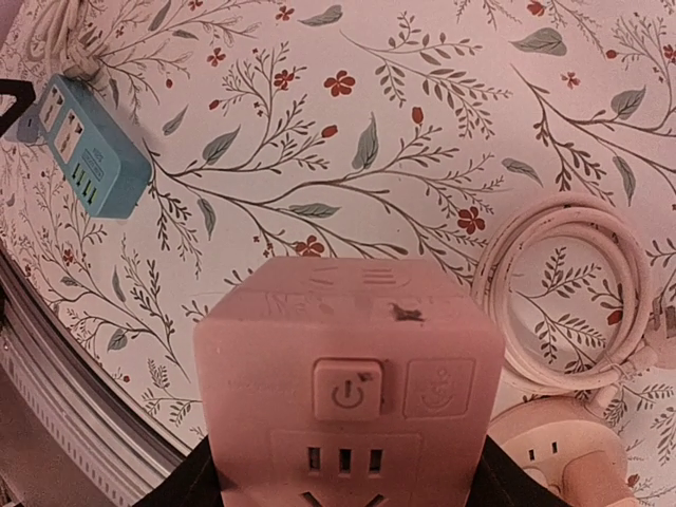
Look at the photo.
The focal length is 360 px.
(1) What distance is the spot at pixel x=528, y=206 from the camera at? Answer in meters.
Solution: I'd say 0.168m.
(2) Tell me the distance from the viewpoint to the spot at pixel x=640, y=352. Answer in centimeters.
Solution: The spot at pixel x=640, y=352 sits about 13.7cm away.
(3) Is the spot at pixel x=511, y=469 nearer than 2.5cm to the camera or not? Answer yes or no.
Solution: no
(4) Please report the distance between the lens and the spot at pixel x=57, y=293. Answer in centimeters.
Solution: 26.8cm.
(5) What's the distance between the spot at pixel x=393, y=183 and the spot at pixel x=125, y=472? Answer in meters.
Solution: 0.353m
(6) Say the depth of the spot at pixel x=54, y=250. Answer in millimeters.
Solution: Approximately 266mm.
